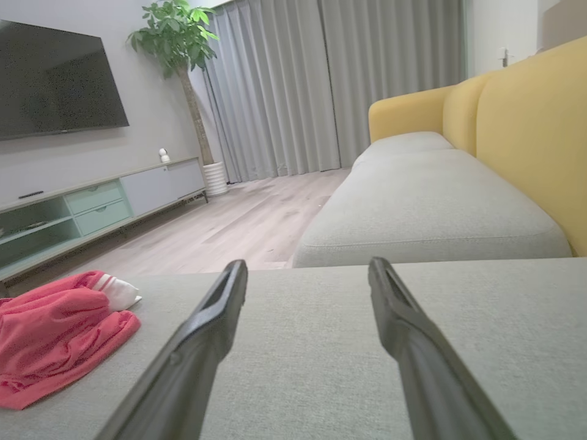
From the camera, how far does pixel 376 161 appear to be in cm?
147.1

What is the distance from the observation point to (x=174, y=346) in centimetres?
7.3

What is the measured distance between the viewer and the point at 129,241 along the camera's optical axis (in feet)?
8.012

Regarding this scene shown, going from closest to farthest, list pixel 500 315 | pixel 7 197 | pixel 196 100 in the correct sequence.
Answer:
pixel 500 315 < pixel 7 197 < pixel 196 100

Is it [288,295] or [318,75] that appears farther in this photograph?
[318,75]

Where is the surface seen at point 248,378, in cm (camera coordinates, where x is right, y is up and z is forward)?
(-4.1, -14.6, 26.7)

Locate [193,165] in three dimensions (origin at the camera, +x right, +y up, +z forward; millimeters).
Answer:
(-1035, 557, 3212)

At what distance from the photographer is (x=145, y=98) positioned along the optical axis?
3.158 m

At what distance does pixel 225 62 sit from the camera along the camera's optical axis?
397.4 cm

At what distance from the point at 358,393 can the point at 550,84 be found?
2.702ft

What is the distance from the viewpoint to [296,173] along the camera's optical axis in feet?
13.640

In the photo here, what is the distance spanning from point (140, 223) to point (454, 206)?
3004 millimetres

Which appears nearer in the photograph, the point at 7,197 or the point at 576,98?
the point at 576,98

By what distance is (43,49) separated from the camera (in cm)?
220.0

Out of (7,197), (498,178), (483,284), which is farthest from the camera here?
(7,197)

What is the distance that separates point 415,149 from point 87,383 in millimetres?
1791

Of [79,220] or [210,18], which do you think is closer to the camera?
[79,220]

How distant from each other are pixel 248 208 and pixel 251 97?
6.478 feet

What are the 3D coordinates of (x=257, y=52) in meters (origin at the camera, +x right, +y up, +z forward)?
(-0.440, 2.031, 3.827)

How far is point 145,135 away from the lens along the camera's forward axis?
3.121 m

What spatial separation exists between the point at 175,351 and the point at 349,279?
368mm

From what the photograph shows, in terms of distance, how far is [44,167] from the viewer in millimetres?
2187

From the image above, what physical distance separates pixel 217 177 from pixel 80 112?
151.3cm
